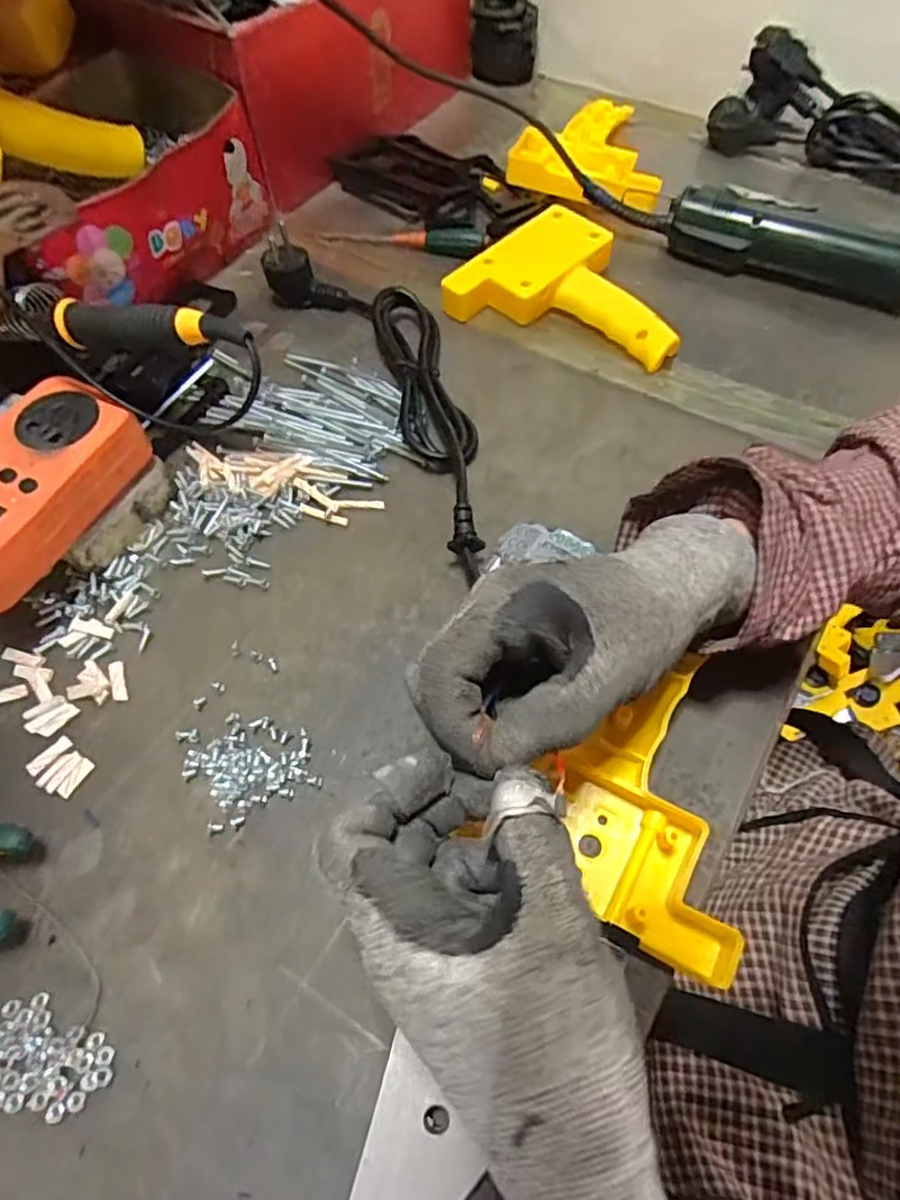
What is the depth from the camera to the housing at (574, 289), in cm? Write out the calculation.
Opposite edges: (441, 280), (679, 343)
Physical size across the line of sight ≈ 17.9 cm
Size in the image = √((679 − 441)² + (343 − 280)²) = 246 px
Focal length ≈ 630 px
Distance from the camera = focal length × physical size / size in the image = 630 × 17.9 / 246 = 45.8 cm
